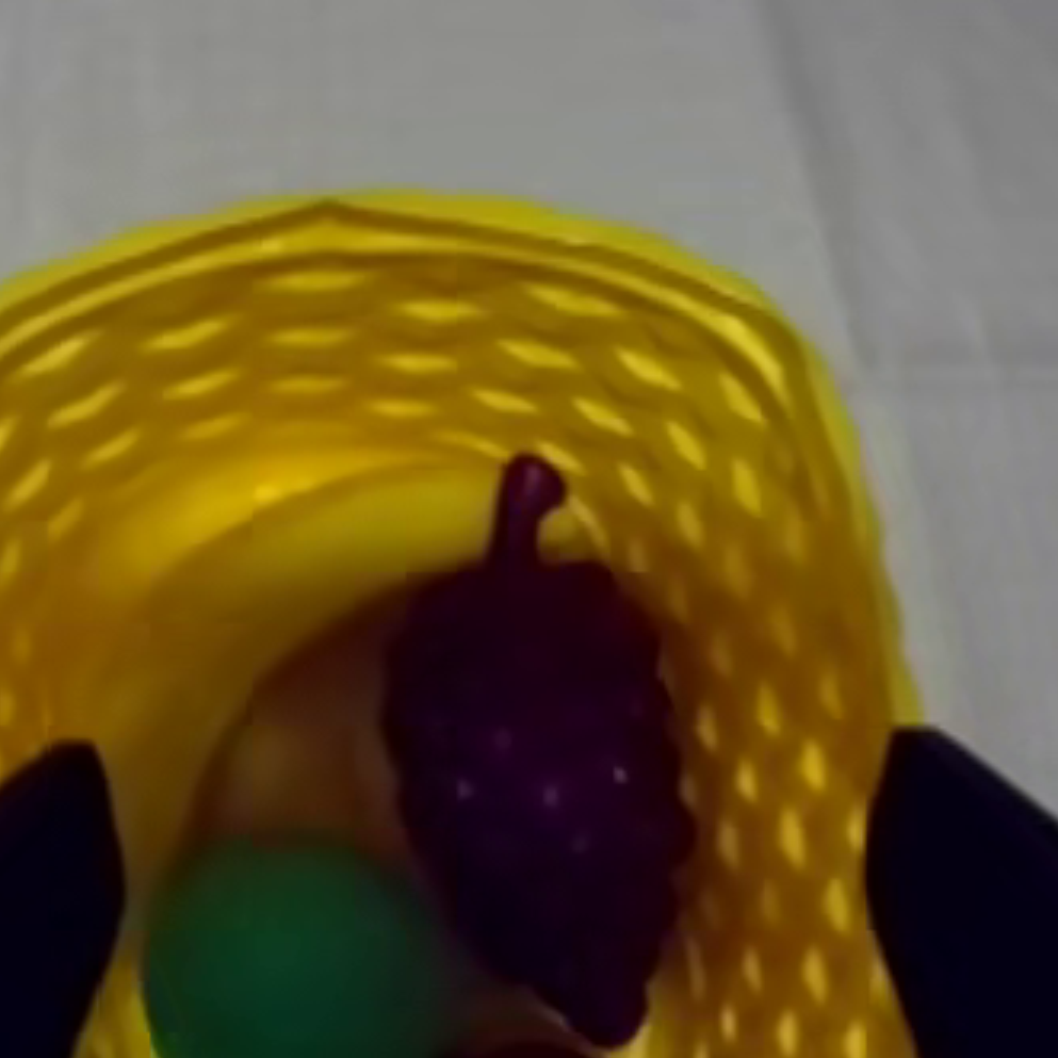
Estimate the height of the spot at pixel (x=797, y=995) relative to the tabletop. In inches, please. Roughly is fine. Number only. 2
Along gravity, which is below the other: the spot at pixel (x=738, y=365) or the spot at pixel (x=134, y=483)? spot at pixel (x=134, y=483)
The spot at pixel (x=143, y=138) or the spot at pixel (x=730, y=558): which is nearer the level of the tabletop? spot at pixel (x=143, y=138)
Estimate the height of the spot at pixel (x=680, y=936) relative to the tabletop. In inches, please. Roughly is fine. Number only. 1
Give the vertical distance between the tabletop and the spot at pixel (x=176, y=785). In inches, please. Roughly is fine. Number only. 1
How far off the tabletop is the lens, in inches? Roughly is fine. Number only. 12
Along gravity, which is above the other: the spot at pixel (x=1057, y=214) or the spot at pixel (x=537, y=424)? spot at pixel (x=537, y=424)
